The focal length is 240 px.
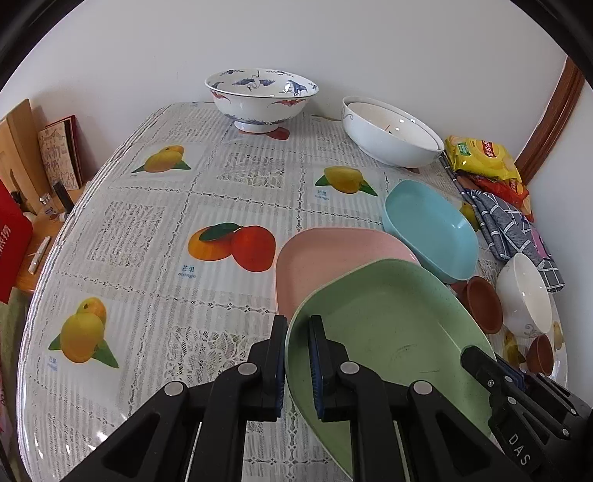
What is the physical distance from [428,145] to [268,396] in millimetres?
466

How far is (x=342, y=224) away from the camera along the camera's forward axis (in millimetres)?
264

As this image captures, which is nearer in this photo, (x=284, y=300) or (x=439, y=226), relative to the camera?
(x=284, y=300)

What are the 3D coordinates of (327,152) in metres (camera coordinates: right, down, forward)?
(0.049, -0.139, 0.353)

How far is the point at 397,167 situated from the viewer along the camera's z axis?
0.372 m

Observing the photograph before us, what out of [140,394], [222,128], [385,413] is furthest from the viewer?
[222,128]

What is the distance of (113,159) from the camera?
0.275 meters

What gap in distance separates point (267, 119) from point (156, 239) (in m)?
0.227

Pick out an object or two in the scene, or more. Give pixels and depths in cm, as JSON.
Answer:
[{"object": "green square plate", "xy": [385, 322], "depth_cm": 14.8}, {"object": "blue square plate", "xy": [432, 229], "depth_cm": 28.9}, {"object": "pink plate", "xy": [331, 256], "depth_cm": 21.7}]

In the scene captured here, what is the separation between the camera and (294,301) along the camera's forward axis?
0.186 metres

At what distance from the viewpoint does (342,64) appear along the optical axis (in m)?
0.378

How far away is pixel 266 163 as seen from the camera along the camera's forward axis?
1.008 ft

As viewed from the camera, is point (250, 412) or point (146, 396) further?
point (146, 396)

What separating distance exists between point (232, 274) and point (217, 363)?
0.257 feet

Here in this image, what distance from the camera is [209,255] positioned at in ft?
0.689

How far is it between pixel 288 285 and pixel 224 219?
0.102m

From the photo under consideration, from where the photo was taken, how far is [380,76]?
15.38 inches

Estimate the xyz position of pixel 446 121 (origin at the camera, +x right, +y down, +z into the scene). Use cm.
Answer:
(36.4, -30.3, 44.7)
